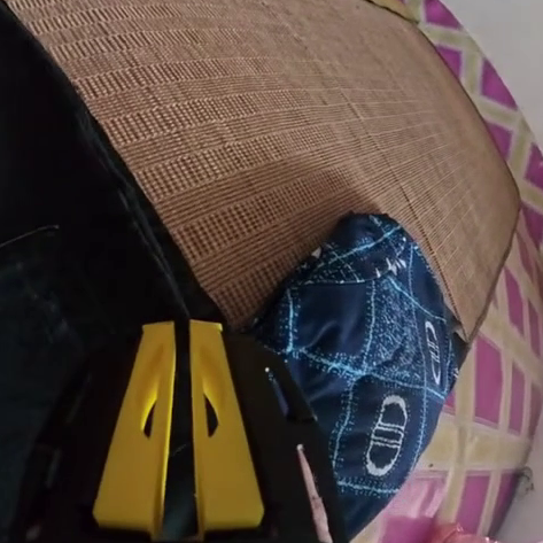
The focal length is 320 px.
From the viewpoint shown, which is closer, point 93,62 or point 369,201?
point 93,62

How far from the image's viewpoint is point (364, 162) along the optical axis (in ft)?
1.979

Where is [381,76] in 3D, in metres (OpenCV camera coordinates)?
(0.329, -0.538, 0.823)

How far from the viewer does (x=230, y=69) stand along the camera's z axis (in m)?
0.477

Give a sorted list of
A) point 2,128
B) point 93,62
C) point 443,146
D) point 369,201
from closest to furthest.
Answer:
point 2,128 < point 93,62 < point 369,201 < point 443,146

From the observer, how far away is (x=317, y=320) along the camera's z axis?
336 mm

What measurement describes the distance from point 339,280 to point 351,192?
23.5 centimetres

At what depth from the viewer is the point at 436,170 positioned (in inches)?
32.32

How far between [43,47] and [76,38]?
56mm

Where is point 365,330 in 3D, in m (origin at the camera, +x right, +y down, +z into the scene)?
(0.108, 0.063, 0.364)

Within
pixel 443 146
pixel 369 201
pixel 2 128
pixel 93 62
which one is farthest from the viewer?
pixel 443 146

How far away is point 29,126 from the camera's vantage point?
260mm

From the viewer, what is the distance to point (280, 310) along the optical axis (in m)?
0.326

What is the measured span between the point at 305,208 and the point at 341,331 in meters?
0.196

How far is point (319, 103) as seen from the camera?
1.912 ft

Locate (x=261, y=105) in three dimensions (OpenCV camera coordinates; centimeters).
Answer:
(-0.5, -26.1, 48.6)

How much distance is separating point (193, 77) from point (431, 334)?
1.750ft

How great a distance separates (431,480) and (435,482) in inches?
0.94

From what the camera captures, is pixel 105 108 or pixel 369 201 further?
pixel 369 201

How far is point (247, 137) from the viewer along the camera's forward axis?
17.56 inches

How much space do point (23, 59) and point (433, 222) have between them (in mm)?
792

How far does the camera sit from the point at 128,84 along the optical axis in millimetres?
362
